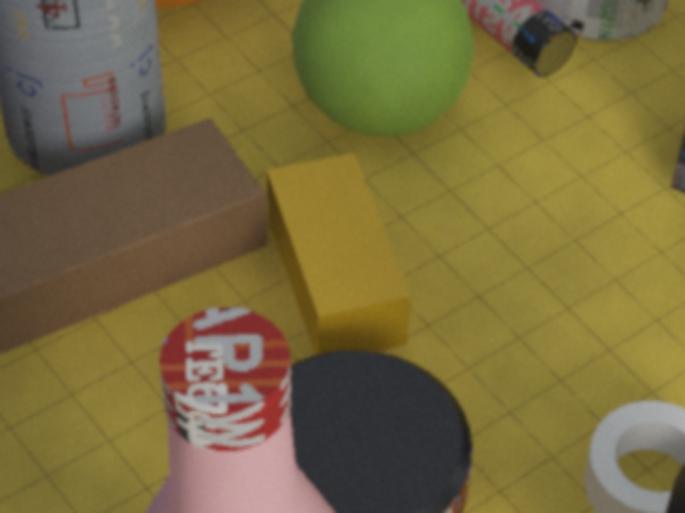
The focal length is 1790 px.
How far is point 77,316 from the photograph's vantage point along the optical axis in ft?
2.35

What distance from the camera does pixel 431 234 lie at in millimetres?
751

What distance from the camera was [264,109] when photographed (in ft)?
2.61

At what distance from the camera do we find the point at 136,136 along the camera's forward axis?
0.75 meters
